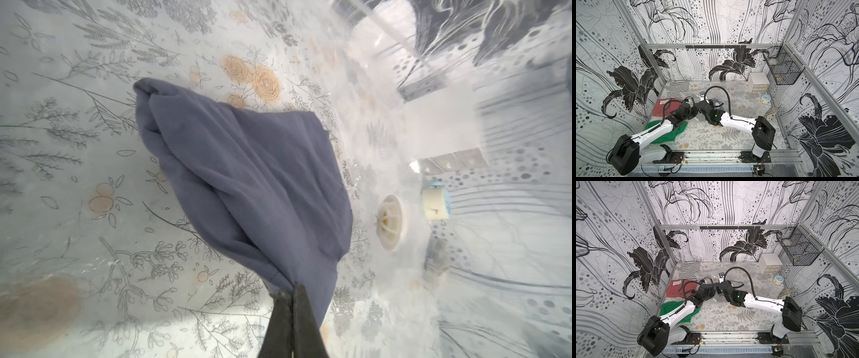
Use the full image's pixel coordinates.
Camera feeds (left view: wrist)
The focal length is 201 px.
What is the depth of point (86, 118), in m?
0.144
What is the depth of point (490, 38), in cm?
44.1
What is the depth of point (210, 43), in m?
0.214
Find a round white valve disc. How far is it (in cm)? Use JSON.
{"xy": [391, 222], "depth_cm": 43.4}
